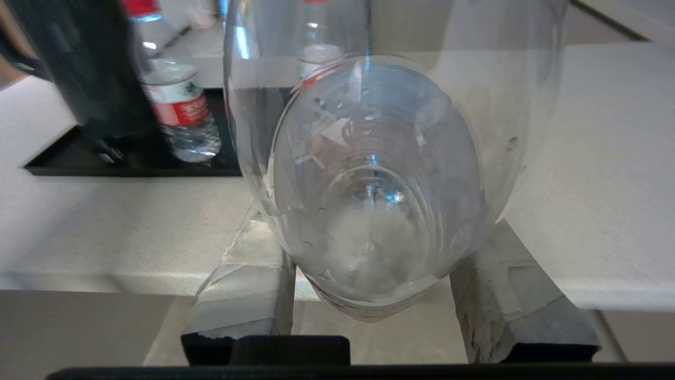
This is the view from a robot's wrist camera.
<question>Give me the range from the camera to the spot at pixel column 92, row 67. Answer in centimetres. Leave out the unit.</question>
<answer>44.9</answer>
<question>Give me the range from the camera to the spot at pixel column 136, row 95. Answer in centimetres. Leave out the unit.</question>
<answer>51.0</answer>
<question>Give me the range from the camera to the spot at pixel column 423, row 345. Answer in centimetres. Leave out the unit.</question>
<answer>101.6</answer>
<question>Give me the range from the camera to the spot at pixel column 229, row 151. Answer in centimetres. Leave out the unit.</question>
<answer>49.1</answer>
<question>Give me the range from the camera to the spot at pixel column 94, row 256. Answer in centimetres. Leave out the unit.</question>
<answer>36.6</answer>
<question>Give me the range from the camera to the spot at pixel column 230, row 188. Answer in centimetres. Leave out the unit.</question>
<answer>43.3</answer>
